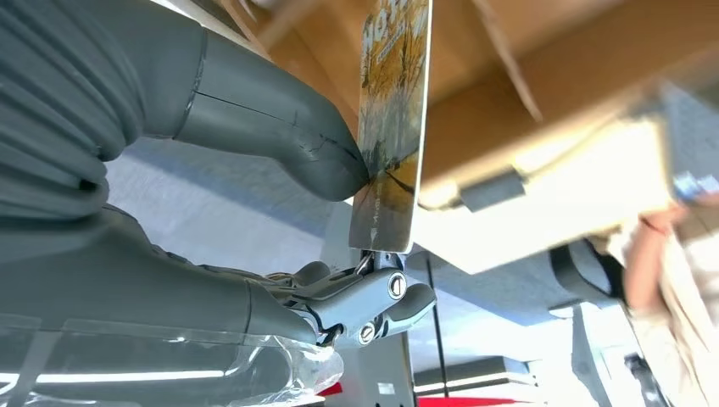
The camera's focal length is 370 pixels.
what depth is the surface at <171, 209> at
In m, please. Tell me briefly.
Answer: 1.78 m from the camera.
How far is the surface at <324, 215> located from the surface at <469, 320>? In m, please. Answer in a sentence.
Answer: The distance is about 2.41 m.
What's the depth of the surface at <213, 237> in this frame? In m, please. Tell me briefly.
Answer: About 2.02 m.
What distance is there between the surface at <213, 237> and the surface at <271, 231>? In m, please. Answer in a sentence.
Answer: My estimate is 0.34 m.
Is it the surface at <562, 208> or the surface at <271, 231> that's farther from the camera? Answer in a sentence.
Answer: The surface at <271, 231>, it's more distant.
